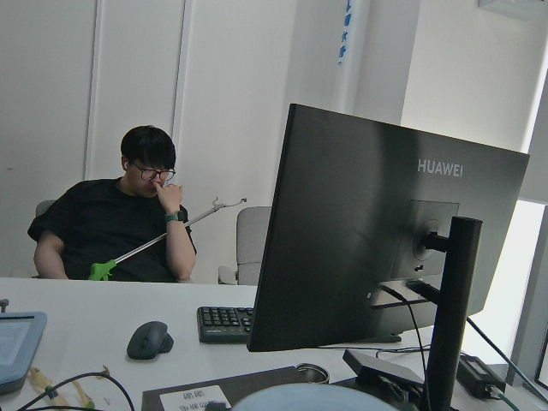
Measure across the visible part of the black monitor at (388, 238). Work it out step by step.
Physical span ≈ 31.1 cm
Edges: (371, 337), (409, 128)
Span in the image = √((409 - 371)² + (337 - 128)²) = 212 px
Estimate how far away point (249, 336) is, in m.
0.51
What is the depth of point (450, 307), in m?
0.55
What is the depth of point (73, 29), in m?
1.97
